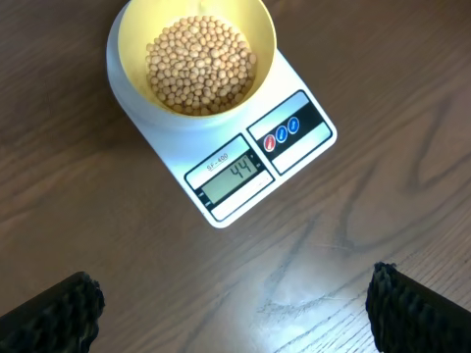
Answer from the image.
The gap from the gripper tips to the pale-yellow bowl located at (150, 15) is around 0.24 m.
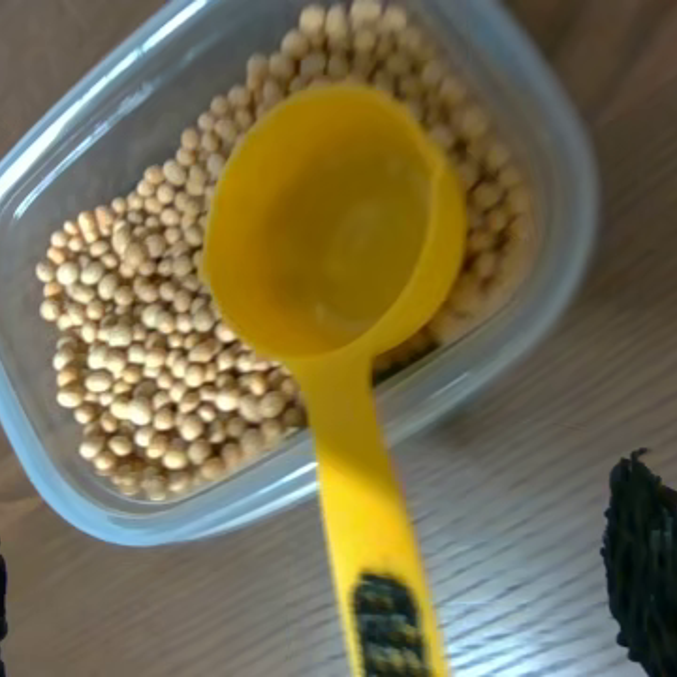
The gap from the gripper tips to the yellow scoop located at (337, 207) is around 0.10 m.
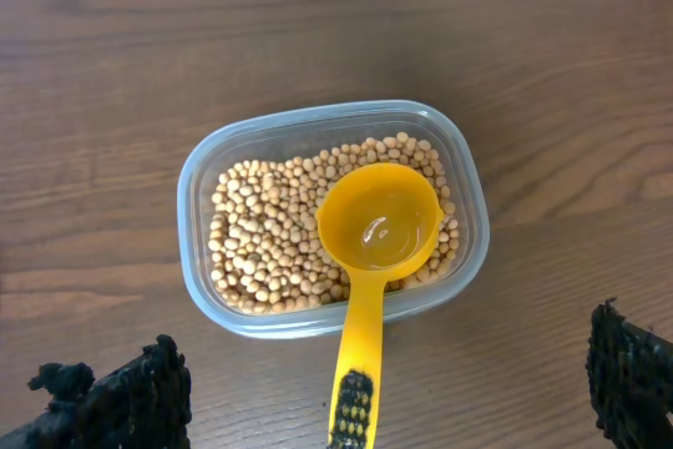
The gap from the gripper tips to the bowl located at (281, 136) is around 0.17 m.
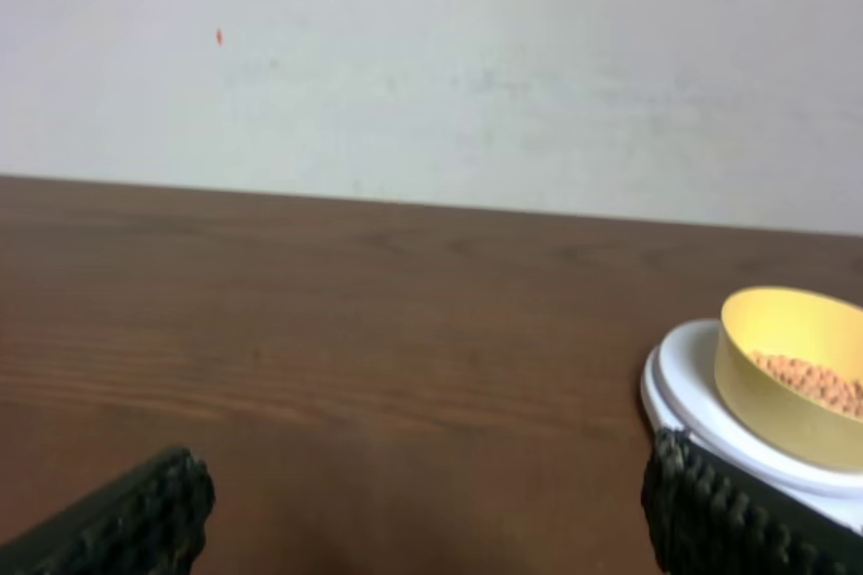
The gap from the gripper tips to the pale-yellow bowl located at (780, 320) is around 0.33 m.
